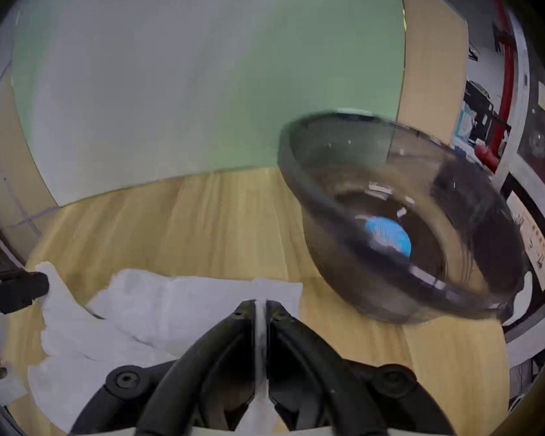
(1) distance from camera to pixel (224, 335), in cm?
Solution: 6.9 cm
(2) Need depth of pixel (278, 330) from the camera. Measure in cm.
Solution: 7.4 cm
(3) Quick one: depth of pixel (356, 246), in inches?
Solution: 4.6 in
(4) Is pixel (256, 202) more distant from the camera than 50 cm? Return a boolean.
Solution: false
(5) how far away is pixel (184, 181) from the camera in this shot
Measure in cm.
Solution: 44.5 cm
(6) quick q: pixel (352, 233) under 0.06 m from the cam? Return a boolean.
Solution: false
